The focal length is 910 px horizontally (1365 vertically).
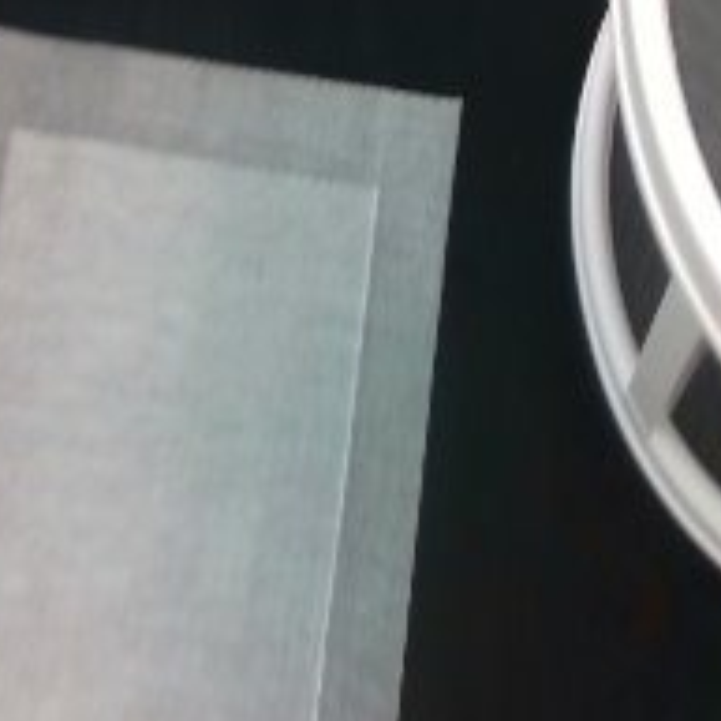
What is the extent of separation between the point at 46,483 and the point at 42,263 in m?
0.089

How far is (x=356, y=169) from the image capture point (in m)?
0.536

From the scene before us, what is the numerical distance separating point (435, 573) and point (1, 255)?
0.287 meters

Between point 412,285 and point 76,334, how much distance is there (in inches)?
7.74

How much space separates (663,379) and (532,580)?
114mm

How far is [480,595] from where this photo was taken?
18.93 inches

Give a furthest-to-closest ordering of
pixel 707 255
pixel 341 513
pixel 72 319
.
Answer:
pixel 72 319 > pixel 341 513 > pixel 707 255

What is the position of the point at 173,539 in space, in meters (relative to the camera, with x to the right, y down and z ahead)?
(-0.103, 0.066, 0.509)

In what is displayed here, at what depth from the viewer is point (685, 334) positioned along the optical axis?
356 mm

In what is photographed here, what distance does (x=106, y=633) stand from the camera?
504 mm

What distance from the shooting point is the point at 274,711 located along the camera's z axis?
0.485 m

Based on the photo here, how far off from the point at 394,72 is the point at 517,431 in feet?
0.530

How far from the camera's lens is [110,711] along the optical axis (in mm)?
496

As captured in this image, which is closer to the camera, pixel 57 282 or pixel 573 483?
pixel 573 483

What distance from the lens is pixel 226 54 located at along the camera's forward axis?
562 millimetres

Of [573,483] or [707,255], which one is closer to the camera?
[707,255]

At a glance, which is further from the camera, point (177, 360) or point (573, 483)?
point (177, 360)

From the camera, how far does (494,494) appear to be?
49.0 cm

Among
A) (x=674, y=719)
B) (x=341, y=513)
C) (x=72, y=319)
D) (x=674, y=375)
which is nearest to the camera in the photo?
(x=674, y=375)

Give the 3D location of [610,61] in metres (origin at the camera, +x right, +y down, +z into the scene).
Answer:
(0.136, -0.108, 0.501)

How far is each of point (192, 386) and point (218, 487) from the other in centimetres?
4.3

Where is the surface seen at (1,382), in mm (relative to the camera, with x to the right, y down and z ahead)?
(-207, 9, 539)

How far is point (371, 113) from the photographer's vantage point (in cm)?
54.1
